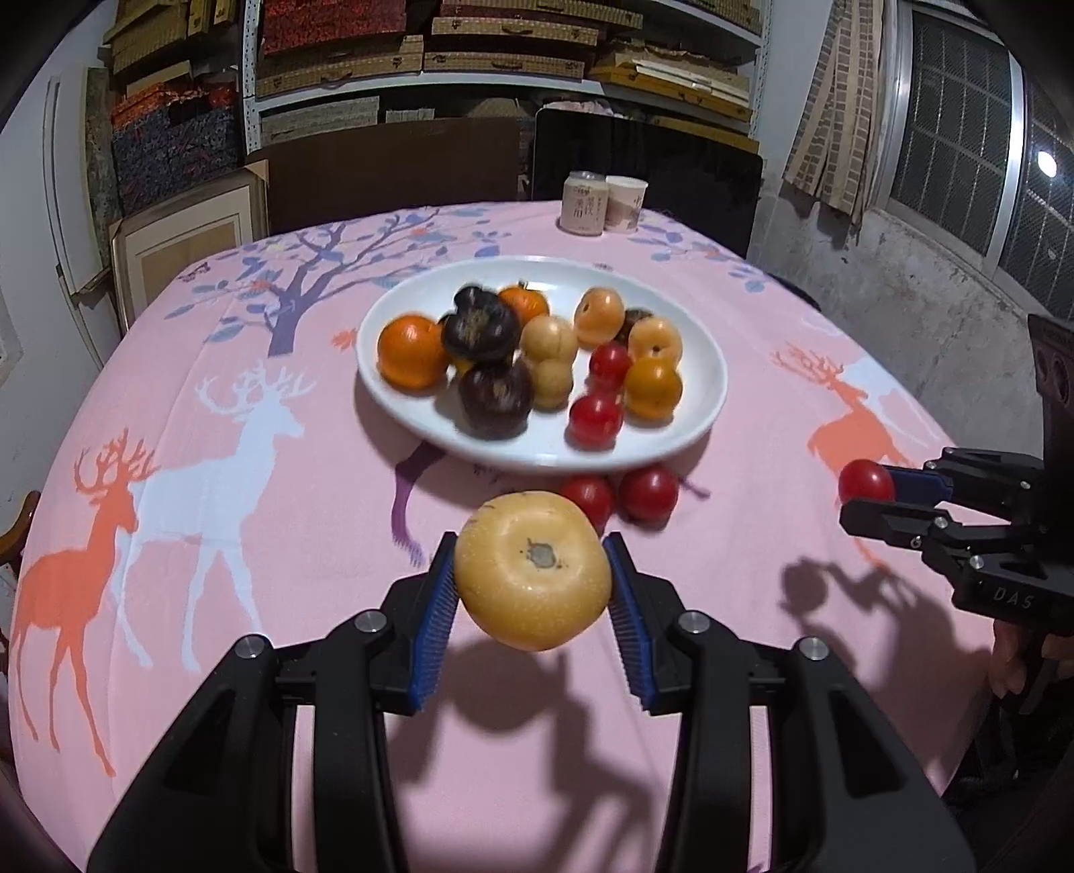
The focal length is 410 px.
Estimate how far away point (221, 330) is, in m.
0.309
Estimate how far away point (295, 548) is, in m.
0.179
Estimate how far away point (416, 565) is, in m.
0.184
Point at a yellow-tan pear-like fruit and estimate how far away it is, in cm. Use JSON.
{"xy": [534, 571], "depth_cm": 9.8}
